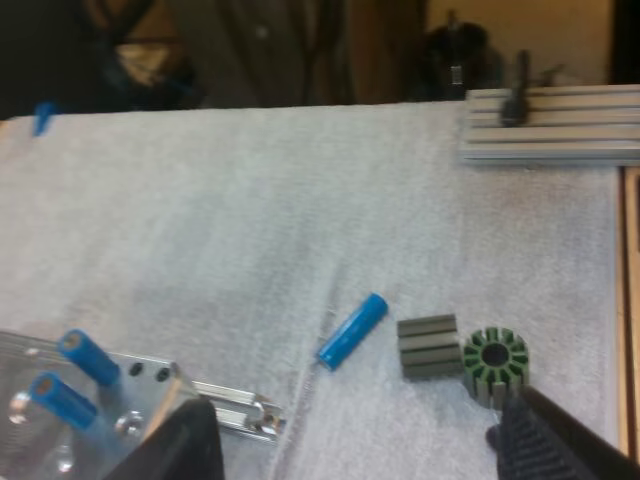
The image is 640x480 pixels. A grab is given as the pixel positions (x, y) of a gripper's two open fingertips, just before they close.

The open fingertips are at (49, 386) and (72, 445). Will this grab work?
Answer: Yes

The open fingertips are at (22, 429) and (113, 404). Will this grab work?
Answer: Yes

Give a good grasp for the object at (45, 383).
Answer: [[25, 428], [111, 400]]

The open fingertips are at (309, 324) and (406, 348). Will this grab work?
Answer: No

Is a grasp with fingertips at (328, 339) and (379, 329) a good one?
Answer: No

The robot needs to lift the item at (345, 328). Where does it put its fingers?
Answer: [[336, 320], [373, 349]]

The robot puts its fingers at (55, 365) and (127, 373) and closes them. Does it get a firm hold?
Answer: Yes

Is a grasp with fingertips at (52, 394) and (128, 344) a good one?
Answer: No

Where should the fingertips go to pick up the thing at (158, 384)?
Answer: [[89, 394], [116, 340]]

